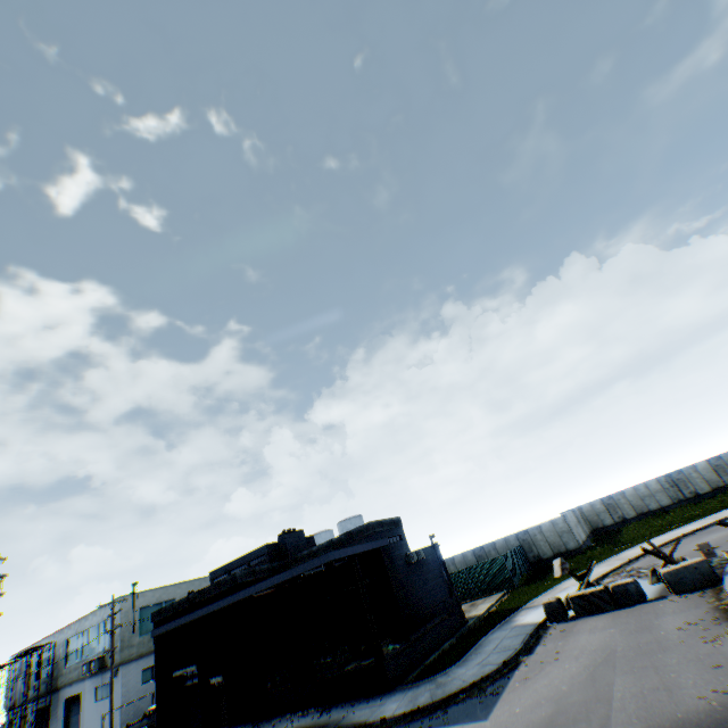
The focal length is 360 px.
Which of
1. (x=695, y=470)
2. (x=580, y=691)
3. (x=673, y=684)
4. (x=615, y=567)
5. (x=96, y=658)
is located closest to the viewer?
(x=673, y=684)

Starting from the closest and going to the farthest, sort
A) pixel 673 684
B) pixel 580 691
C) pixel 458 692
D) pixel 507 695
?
pixel 673 684
pixel 580 691
pixel 507 695
pixel 458 692

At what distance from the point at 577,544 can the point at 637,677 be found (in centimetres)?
2706

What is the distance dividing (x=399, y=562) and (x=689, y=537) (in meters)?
19.6

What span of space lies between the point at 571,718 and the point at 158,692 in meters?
27.0

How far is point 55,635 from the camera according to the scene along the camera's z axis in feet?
127

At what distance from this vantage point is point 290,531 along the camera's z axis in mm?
27594

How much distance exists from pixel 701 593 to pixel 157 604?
41.8 meters

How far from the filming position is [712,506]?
3002 cm

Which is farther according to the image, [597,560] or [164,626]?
[597,560]

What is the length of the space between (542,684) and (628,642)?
11.2 ft

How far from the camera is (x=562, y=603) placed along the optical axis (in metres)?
17.8

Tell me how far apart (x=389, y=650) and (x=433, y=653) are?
99.4 inches

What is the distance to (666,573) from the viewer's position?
603 inches

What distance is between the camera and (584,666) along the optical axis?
1182 cm

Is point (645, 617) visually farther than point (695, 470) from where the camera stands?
No

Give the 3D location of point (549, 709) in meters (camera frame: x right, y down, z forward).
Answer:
(5.14, 9.54, 10.05)

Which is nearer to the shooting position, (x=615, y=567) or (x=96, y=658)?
(x=615, y=567)

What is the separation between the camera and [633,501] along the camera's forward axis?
135ft

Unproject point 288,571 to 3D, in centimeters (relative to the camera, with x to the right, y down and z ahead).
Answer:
(-385, 1057, 1853)

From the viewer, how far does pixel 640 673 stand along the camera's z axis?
33.1ft

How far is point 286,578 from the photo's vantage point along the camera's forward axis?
18.5 meters

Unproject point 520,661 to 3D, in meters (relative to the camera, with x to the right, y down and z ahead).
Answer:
(6.11, 11.62, 14.22)
